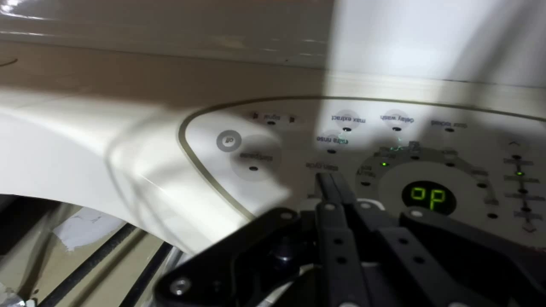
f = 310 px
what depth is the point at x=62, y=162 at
26.3 centimetres
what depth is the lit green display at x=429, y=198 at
20.3 centimetres
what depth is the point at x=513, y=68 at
24.0 centimetres
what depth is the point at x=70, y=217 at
68.2 centimetres
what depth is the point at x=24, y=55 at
29.0 centimetres
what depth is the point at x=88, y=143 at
23.9 centimetres
